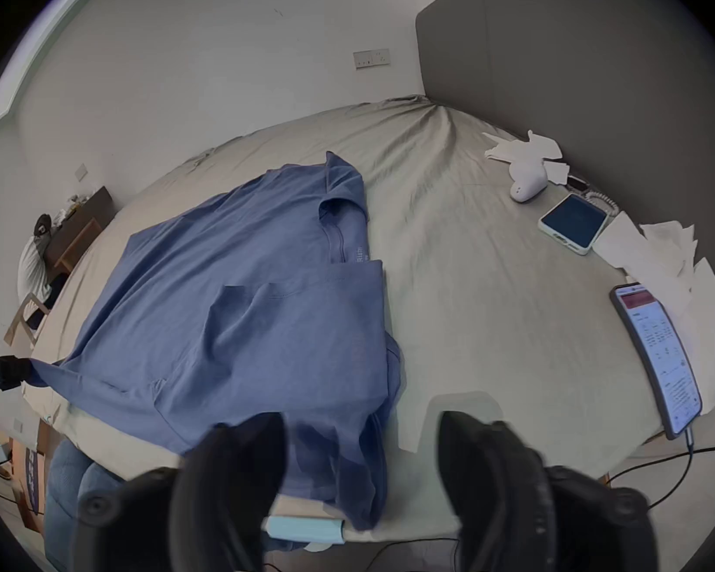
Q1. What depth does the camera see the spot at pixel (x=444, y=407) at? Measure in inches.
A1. 5.8 inches

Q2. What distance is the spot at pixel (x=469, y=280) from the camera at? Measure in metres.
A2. 0.212 metres

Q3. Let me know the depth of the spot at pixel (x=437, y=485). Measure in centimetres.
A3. 11.4 centimetres

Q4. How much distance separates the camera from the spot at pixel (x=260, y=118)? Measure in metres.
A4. 1.105 metres

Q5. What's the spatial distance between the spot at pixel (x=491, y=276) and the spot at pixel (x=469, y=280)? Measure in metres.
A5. 0.023 metres

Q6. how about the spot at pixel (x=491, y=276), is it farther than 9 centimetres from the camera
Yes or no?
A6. Yes

